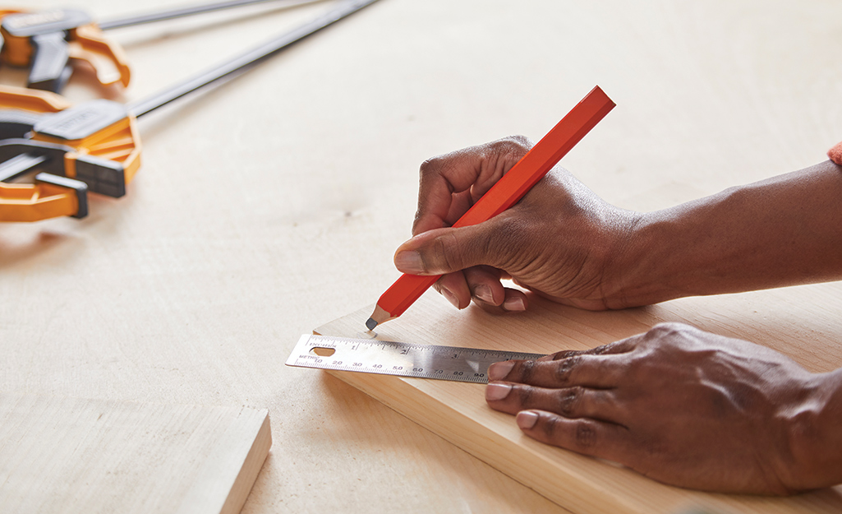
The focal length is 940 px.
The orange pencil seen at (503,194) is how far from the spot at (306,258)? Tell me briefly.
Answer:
Best guess: 15.1 cm.
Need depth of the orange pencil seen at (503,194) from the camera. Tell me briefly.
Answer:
The depth is 47.8 cm.
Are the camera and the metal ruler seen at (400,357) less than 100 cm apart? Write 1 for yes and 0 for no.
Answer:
1
